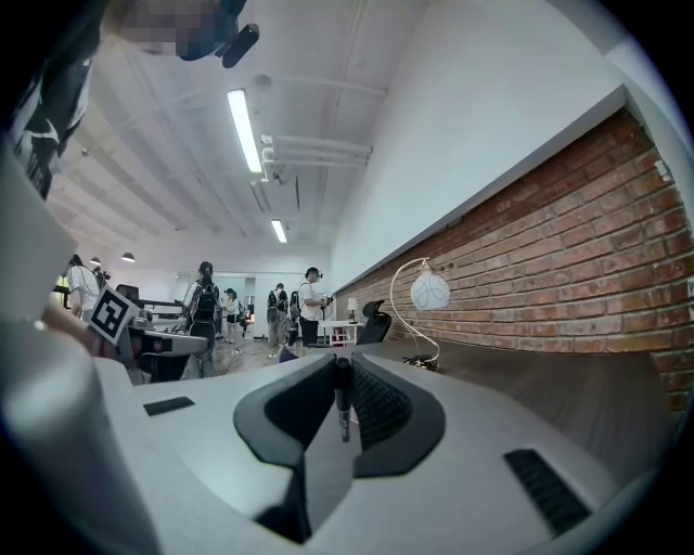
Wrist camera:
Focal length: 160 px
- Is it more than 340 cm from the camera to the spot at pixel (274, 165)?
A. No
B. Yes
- A.
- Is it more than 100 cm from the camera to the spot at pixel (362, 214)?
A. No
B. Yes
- B.
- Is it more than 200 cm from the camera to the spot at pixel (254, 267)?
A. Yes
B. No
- A.
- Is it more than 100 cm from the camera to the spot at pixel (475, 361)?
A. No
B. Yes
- A.
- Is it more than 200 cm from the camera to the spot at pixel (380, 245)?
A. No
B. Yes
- A.
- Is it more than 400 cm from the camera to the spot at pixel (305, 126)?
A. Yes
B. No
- B.
